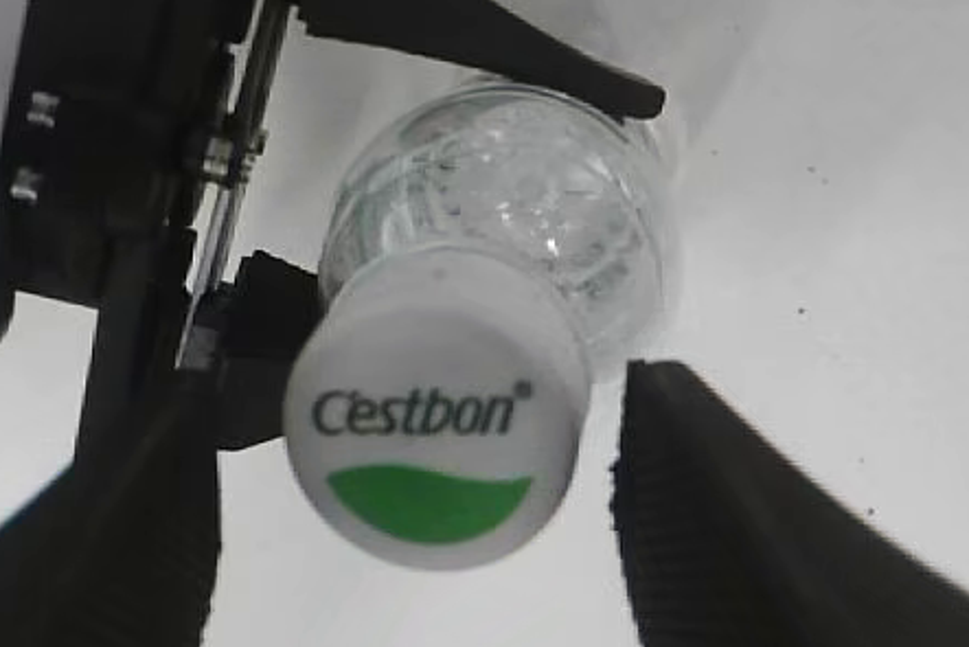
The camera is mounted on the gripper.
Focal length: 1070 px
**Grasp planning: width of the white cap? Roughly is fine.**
3cm or so.

